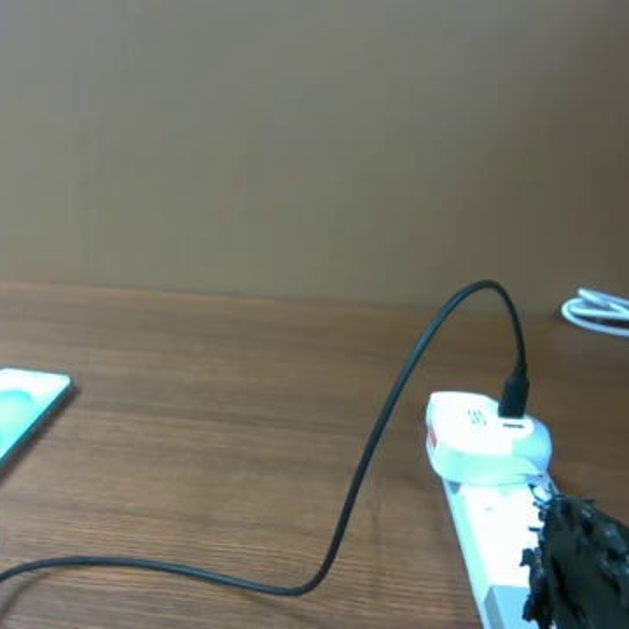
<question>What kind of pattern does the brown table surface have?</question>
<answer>Wood grain</answer>
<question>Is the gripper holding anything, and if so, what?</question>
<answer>No object can be seen held in the gripper.</answer>
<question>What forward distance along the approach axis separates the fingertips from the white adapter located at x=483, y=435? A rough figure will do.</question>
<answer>20 centimeters</answer>
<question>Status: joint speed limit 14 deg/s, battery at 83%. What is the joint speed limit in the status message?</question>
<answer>The joint speed limit is 14 deg/s.</answer>
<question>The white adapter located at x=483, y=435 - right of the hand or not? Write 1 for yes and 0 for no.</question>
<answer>1</answer>
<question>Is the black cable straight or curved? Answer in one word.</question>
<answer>Curved</answer>
